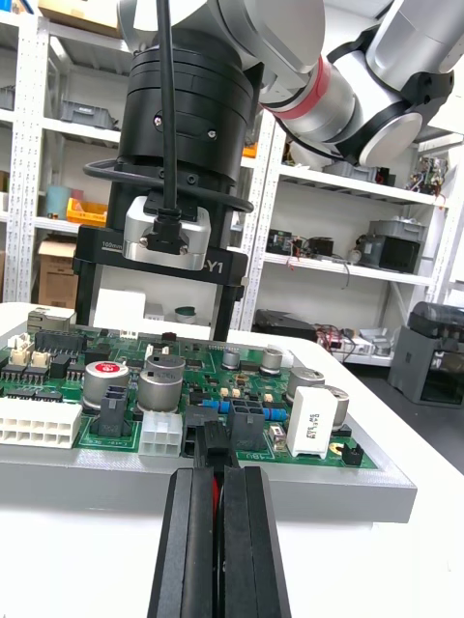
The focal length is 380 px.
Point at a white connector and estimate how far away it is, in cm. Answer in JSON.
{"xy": [160, 445], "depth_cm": 13.8}
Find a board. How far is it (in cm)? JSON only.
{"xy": [242, 386], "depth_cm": 21.7}
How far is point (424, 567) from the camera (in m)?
0.302
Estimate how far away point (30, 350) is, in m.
0.206
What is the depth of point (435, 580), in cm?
29.2
